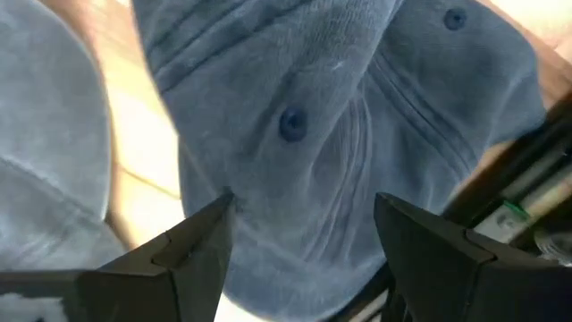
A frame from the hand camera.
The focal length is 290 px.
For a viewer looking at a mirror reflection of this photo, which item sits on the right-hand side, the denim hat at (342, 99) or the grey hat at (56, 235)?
The grey hat.
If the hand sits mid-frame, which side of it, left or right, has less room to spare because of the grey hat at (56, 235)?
Left.
